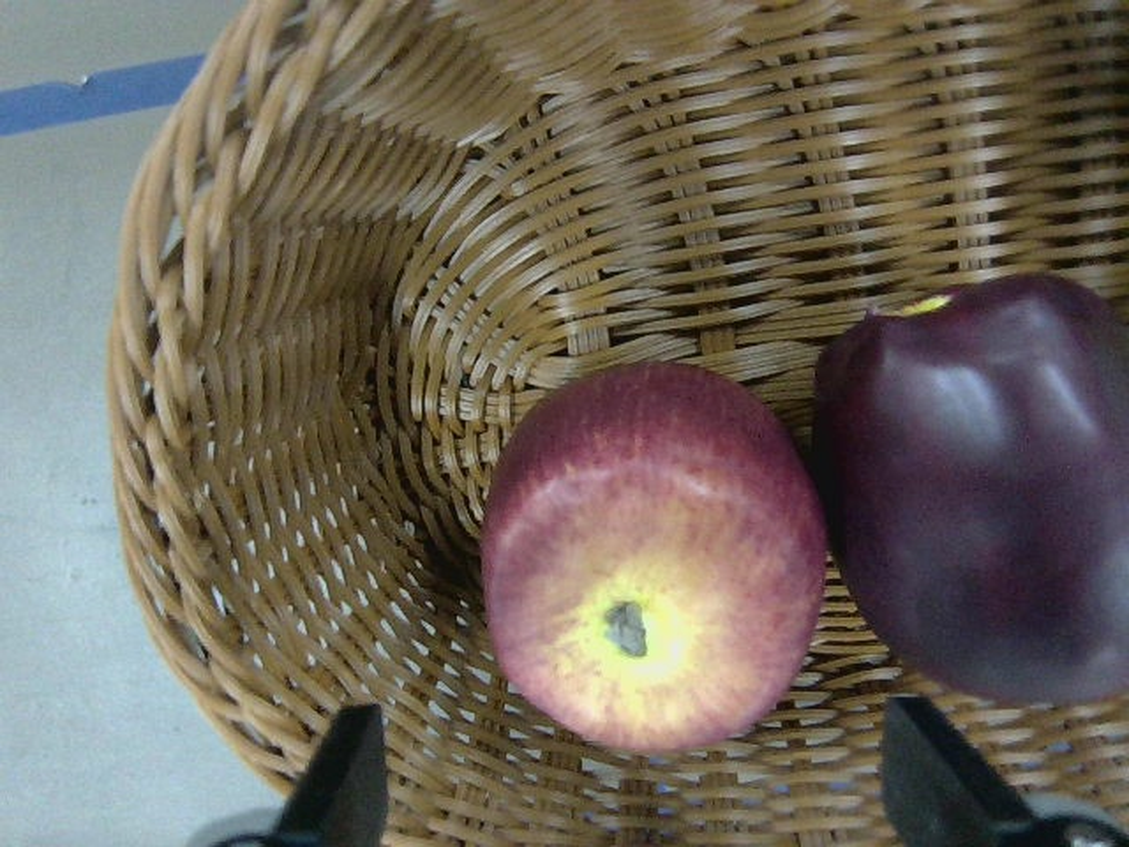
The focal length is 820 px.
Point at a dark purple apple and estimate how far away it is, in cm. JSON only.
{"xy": [971, 427], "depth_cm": 15.6}
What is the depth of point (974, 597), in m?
0.162
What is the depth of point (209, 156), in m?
0.139
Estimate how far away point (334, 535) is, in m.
0.201
